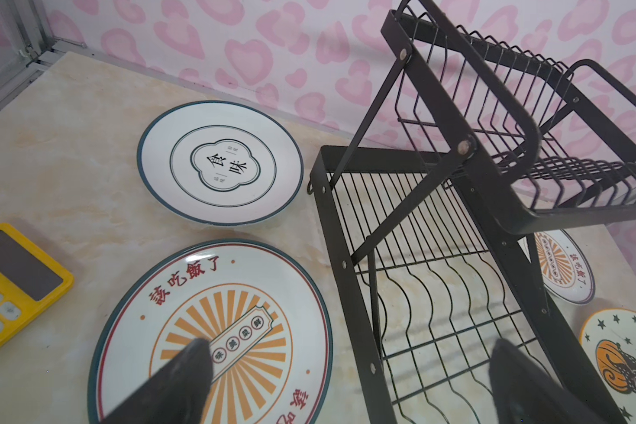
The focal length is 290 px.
> To get the yellow calculator out of the picture by the shortest sideways route, do I slide it right or left?
left
> From the wrist camera's view, if the gripper slides right, is it moving toward or away from the yellow calculator?
away from
> Would the part of the dish rack @ x=440, y=223 survive a crop that discards the right half of the image?
no
